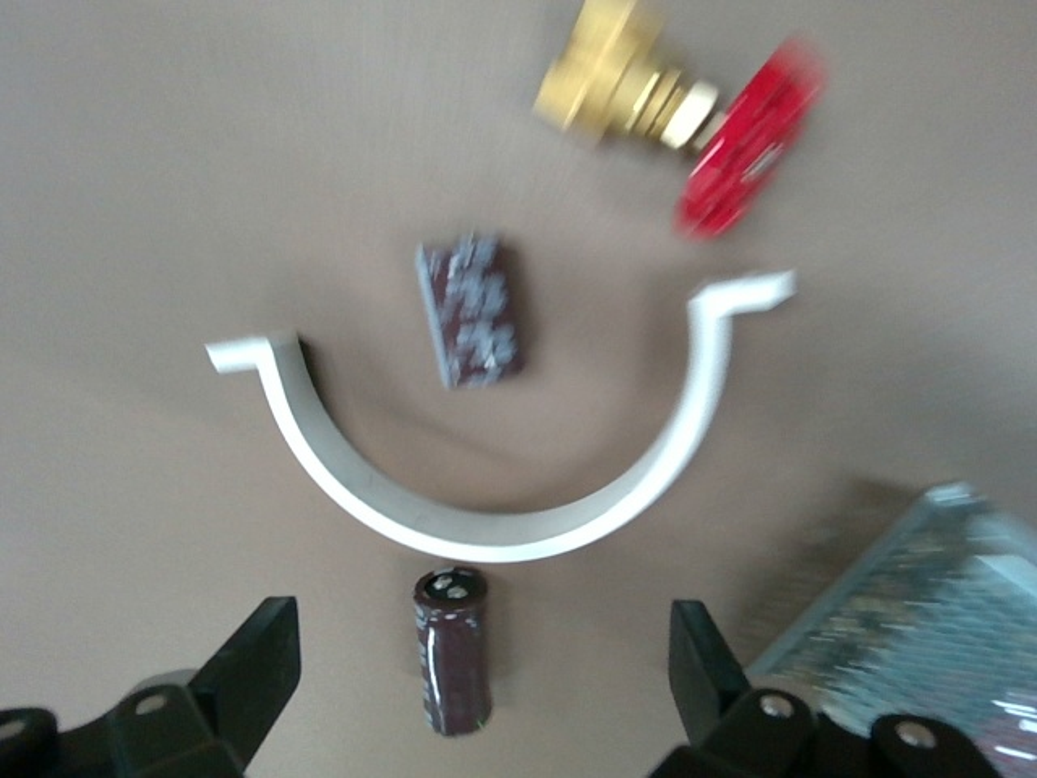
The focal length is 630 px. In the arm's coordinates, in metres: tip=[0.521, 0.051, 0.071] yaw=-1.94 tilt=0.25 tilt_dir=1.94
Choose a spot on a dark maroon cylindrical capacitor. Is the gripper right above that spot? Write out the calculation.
Dark maroon cylindrical capacitor: pixel (451, 649)
Where the gripper would land: (536, 500)
Gap right in the picture ≈ -0.031 m
Gap up in the picture ≈ -0.055 m
Picture right, in the arm's axes = (cos(yaw), sin(yaw)) = (cos(-1.94), sin(-1.94)) = (-0.361, -0.933)
Picture up, in the arm's axes = (-sin(yaw), cos(yaw)) = (0.933, -0.361)
Move = gap right * picture right + gap up * picture up = -0.031 * (-0.361, -0.933) + (-0.055) * (0.933, -0.361) = (-0.040, 0.049) m
New position = tip + move = (0.521, 0.051) + (-0.040, 0.049) = (0.481, 0.100) m
Distance to move = sqrt((-0.040)^2 + 0.049^2) = 0.063 m
Lined up (within 0.02 m)? 0.063 >= 0.02, so no
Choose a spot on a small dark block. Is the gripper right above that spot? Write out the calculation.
Small dark block: pixel (472, 308)
Where the gripper would land: (536, 500)
Gap right in the picture ≈ -0.015 m
Gap up in the picture ≈ 0.079 m
Picture right, in the arm's axes = (cos(yaw), sin(yaw)) = (cos(-1.94), sin(-1.94)) = (-0.361, -0.933)
Picture up, in the arm's axes = (-sin(yaw), cos(yaw)) = (0.933, -0.361)
Move = gap right * picture right + gap up * picture up = -0.015 * (-0.361, -0.933) + 0.079 * (0.933, -0.361) = (0.079, -0.015) m
New position = tip + move = (0.521, 0.051) + (0.079, -0.015) = (0.600, 0.036) m
Distance to move = sqrt(0.079^2 + (-0.015)^2) = 0.080 m
Lined up (within 0.02 m)? 0.080 >= 0.02, so no
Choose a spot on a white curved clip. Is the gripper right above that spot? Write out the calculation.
White curved clip: pixel (486, 537)
Where the gripper would land: (536, 500)
Gap right in the picture ≈ -0.016 m
Gap up in the picture ≈ -0.008 m
Picture right, in the arm's axes = (cos(yaw), sin(yaw)) = (cos(-1.94), sin(-1.94)) = (-0.361, -0.933)
Picture up, in the arm's axes = (-sin(yaw), cos(yaw)) = (0.933, -0.361)
Move = gap right * picture right + gap up * picture up = -0.016 * (-0.361, -0.933) + (-0.008) * (0.933, -0.361) = (-0.002, 0.018) m
New position = tip + move = (0.521, 0.051) + (-0.002, 0.018) = (0.519, 0.069) m
Distance to move = sqrt((-0.002)^2 + 0.018^2) = 0.018 m
Lined up (within 0.02 m)? 0.018 < 0.02, so yes
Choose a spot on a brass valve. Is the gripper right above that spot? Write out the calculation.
Brass valve: pixel (682, 104)
Where the gripper would land: (536, 500)
Gap right in the picture ≈ 0.048 m
Gap up in the picture ≈ 0.136 m
Picture right, in the arm's axes = (cos(yaw), sin(yaw)) = (cos(-1.94), sin(-1.94)) = (-0.361, -0.933)
Picture up, in the arm's axes = (-sin(yaw), cos(yaw)) = (0.933, -0.361)
Move = gap right * picture right + gap up * picture up = 0.048 * (-0.361, -0.933) + 0.136 * (0.933, -0.361) = (0.110, -0.094) m
New position = tip + move = (0.521, 0.051) + (0.110, -0.094) = (0.631, -0.043) m
Distance to move = sqrt(0.110^2 + (-0.094)^2) = 0.145 m
Lined up (within 0.02 m)? 0.145 >= 0.02, so no
